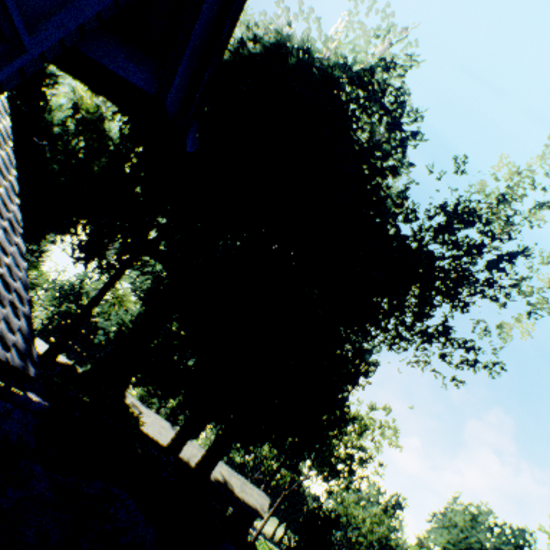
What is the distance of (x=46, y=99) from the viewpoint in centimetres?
4611

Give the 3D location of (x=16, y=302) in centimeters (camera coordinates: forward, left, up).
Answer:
(375, 208, -23)

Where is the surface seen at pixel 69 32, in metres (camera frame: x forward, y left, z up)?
(2.76, 1.20, 1.42)

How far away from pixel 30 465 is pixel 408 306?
21.7 meters

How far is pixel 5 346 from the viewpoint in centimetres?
329

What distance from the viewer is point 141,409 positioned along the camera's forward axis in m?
54.2

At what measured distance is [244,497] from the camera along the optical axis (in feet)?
160

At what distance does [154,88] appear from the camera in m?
3.10

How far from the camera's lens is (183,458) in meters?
48.4

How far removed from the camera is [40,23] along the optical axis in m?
2.68

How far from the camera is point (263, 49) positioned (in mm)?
22902

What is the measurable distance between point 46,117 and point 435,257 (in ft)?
121

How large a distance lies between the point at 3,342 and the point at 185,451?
51.8 metres

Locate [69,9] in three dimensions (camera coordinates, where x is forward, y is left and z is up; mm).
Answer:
(2688, 1173, 1521)

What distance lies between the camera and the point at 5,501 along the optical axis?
11.3m
